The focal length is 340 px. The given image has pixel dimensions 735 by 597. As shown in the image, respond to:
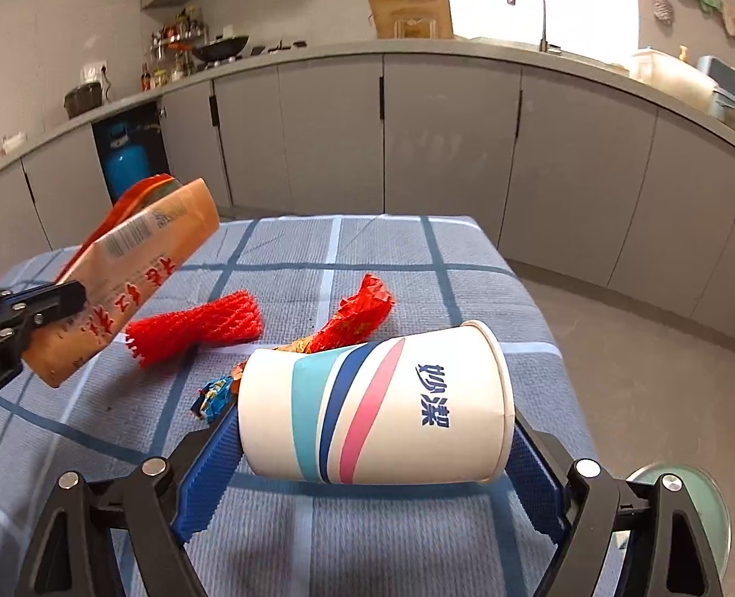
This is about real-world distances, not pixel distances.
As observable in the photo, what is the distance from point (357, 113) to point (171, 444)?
1.109 m

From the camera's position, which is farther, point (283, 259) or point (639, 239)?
point (639, 239)

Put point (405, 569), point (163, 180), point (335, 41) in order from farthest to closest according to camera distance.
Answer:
point (335, 41) > point (163, 180) > point (405, 569)

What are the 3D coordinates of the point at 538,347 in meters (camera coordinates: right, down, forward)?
(0.132, 0.037, 0.234)

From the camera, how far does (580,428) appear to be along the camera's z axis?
17.7 cm

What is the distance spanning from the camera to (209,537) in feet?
0.433

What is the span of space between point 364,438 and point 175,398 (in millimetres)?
180

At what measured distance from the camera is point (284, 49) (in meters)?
1.155

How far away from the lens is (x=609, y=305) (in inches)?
38.85

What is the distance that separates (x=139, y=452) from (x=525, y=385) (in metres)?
0.268

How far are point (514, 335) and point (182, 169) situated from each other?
185.6cm

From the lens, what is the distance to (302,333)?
254 mm

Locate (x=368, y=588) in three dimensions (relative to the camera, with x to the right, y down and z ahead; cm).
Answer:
(0.0, 13.8, 11.6)

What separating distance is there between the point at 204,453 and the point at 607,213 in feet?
3.707

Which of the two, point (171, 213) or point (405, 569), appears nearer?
point (405, 569)

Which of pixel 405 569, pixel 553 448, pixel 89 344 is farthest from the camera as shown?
pixel 89 344

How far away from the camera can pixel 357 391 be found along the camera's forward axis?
9.8 centimetres

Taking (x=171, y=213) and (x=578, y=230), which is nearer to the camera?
(x=171, y=213)

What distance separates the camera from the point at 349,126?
1.059 m

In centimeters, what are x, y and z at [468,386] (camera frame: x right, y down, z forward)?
(3.0, 2.6, 9.4)

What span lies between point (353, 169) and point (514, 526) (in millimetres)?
1186

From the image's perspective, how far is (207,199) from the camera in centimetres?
18.6

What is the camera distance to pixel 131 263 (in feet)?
0.535
